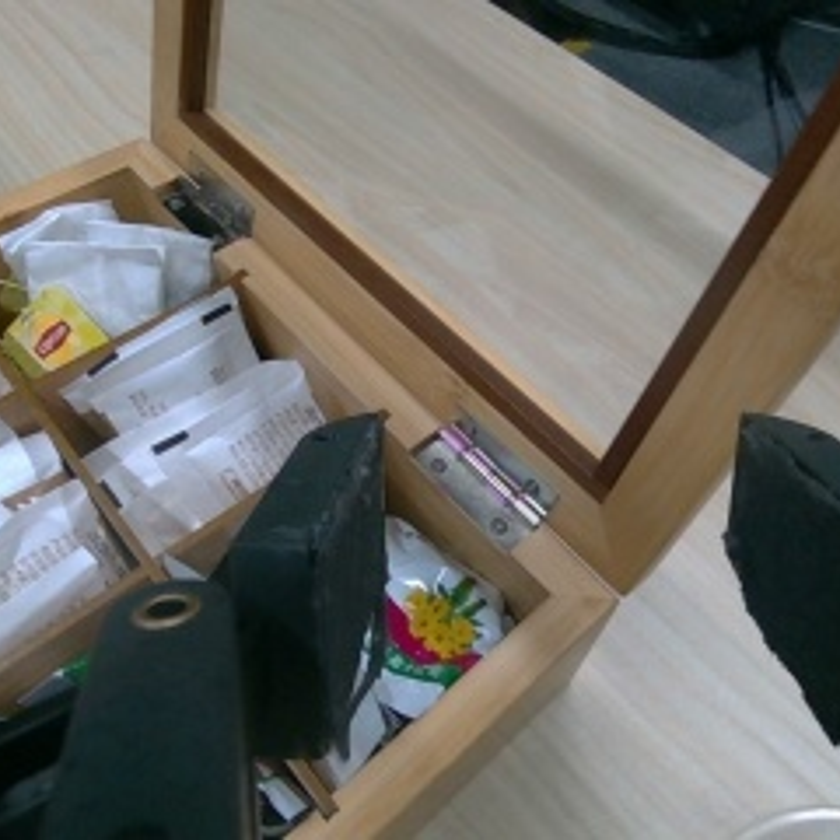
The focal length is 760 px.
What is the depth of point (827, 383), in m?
0.33
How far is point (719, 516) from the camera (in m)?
0.29
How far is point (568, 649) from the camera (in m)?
0.18
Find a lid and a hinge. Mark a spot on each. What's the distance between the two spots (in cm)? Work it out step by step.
Lid: pixel (589, 358), depth: about 18.6 cm
Hinge: pixel (495, 488), depth: about 20.0 cm
Difference across the image: about 4.0 cm
Depth difference = 20.0 - 18.6 = 1.4 cm
Distance = sqrt(difference across the image^2 + depth difference^2) = sqrt(4.0^2 + 1.4^2) = 4.2 cm
